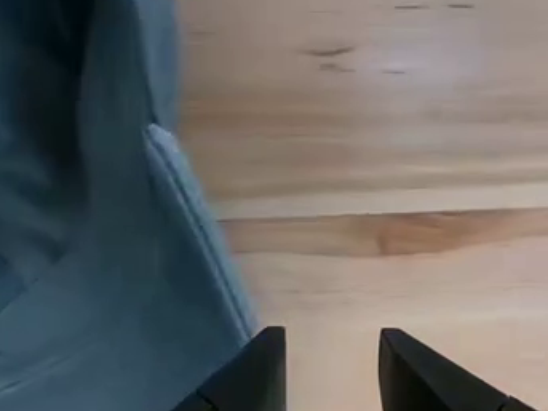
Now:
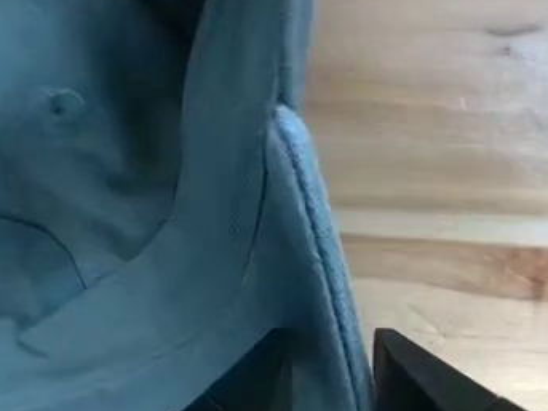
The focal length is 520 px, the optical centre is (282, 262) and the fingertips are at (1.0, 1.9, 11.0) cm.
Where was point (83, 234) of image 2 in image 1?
[17, 243]
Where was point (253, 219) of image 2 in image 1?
[149, 214]
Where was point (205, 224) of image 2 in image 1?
[110, 222]
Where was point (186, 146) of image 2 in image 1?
[87, 161]
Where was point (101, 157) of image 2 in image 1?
[29, 174]
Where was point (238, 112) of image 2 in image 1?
[122, 134]
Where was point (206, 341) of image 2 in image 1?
[127, 322]
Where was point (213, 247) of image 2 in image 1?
[119, 240]
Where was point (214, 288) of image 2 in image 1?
[128, 278]
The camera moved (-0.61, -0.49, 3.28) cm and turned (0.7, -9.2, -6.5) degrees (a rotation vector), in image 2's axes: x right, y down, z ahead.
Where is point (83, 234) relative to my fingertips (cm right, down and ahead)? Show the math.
Same point in image 1: (17, 243)
Lens distortion: too large to triangulate
Estimated depth ≈ 13.1 cm
Right of the camera = (x − centre x) × depth / focal length = (83 − 282) × 13.1 / 520 = -5.0 cm
Down from the camera = (y − centre y) × depth / focal length = (234 − 262) × 13.1 / 520 = -0.7 cm
Offset = (right, down, depth) − fingertips = (-5.0, -0.7, 13.1) − (1.0, 1.9, 11.0) = (-6.0, -2.6, 2.1) cm
Between the fingers? no
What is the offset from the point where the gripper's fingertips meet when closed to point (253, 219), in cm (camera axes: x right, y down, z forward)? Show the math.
Same point in image 1: (149, 214)
Lens distortion: small, but there's too little parallax to triangulate reliably
Estimated depth ≈ 10.6 cm
Right of the camera = (x − centre x) × depth / focal length = (253 − 282) × 10.6 / 520 = -0.6 cm
Down from the camera = (y − centre y) × depth / focal length = (219 − 262) × 10.6 / 520 = -0.9 cm
Offset = (right, down, depth) − fingertips = (-0.6, -0.9, 10.6) − (1.0, 1.9, 11.0) = (-1.6, -2.8, -0.4) cm
Between the fingers? no
